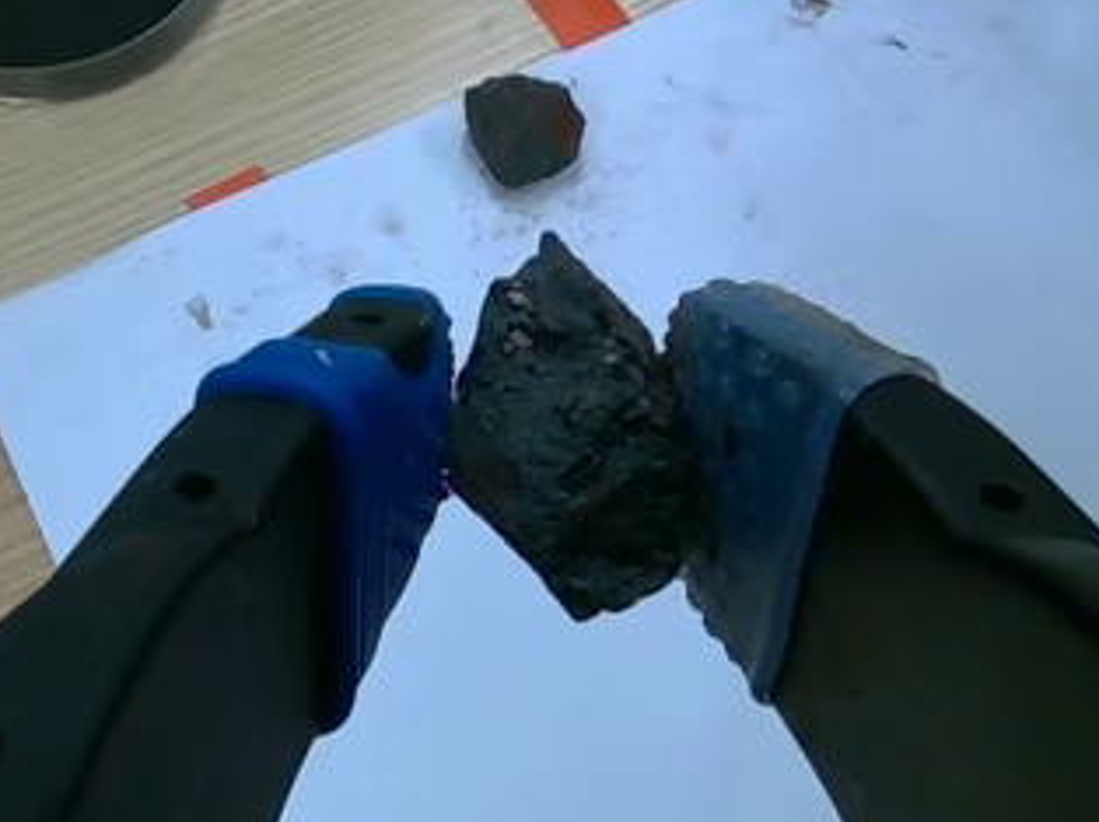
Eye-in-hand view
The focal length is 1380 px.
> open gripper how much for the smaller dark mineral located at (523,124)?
A grasp on the smaller dark mineral located at (523,124) requires a jaw opening of about 2.6 centimeters.
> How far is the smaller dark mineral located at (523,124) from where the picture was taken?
Relative to the camera, the smaller dark mineral located at (523,124) sits at a depth of 31.6 centimeters.
